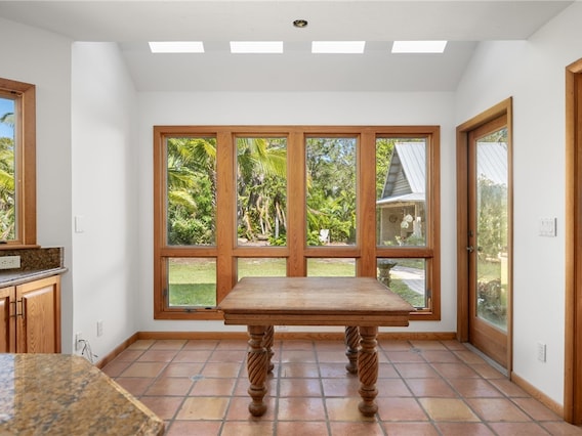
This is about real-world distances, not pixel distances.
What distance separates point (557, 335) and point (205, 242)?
317 centimetres

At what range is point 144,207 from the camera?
4.11 meters

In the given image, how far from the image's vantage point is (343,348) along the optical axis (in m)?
3.84

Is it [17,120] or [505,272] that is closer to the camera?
[17,120]

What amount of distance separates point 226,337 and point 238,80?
2.64 meters

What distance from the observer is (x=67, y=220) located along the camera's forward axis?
2.86 meters

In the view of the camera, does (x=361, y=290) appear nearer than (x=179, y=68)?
Yes

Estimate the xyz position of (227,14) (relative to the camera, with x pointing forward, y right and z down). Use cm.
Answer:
(253, -40, -130)

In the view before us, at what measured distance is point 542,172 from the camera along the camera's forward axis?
8.96ft

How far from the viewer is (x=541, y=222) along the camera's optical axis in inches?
107

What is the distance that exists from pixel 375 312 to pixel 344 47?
259 centimetres

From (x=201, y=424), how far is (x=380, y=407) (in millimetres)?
1181

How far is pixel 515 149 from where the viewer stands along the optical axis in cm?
305

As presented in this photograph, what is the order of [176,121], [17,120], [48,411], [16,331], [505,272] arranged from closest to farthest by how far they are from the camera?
1. [48,411]
2. [16,331]
3. [17,120]
4. [505,272]
5. [176,121]

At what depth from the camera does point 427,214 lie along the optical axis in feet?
13.8

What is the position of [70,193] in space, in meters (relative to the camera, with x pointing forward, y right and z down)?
(2.87, -1.62, -0.18)

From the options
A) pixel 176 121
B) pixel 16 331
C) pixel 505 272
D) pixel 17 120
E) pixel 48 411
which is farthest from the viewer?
pixel 176 121

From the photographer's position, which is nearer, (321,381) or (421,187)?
(321,381)

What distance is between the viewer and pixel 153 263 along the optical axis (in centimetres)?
413

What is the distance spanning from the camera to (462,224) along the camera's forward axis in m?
4.02

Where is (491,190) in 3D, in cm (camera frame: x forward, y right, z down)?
(359, 181, -25)

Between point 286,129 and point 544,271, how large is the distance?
260cm

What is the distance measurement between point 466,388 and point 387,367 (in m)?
0.63
